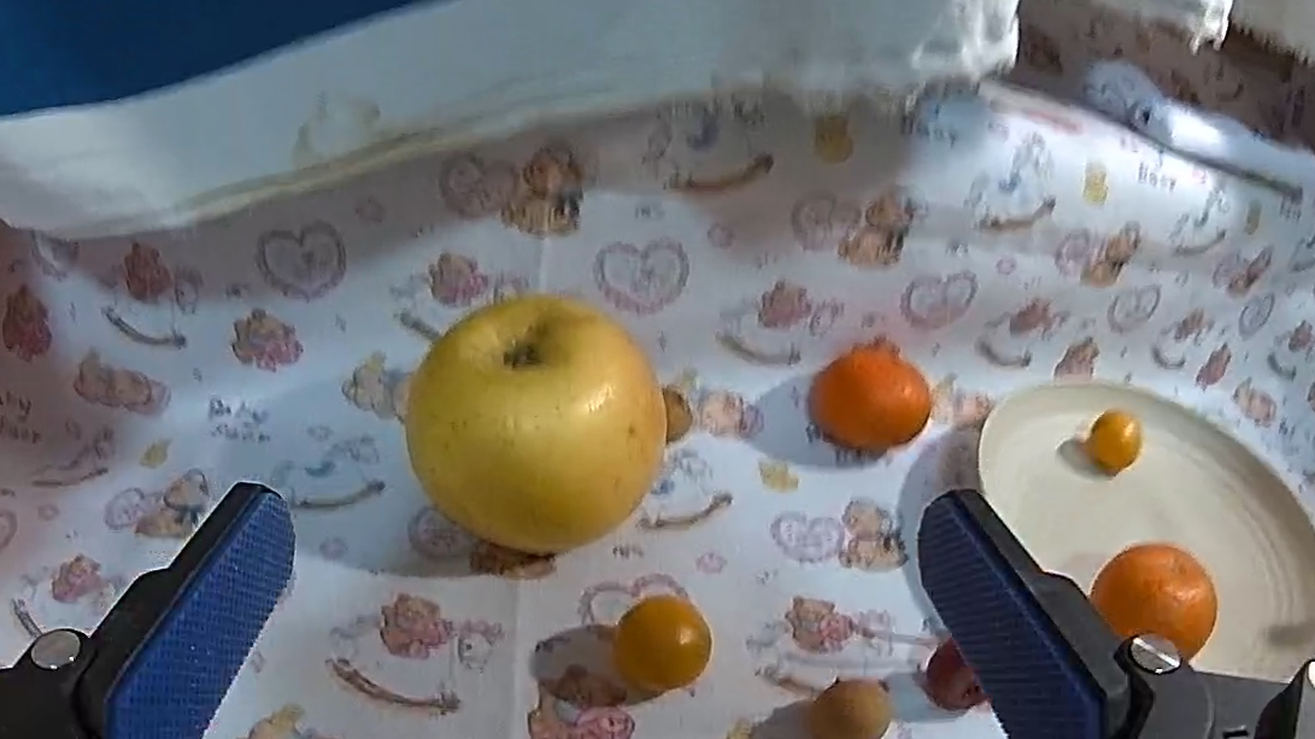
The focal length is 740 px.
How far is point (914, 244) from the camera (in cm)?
28.2
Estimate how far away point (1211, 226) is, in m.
0.280
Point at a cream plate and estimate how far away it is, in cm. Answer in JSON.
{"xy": [1197, 491], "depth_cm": 26.3}
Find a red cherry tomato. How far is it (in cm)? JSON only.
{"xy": [950, 681], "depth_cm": 18.1}
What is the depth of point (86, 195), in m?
0.183
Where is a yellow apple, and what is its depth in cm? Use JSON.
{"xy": [534, 420], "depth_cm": 20.8}
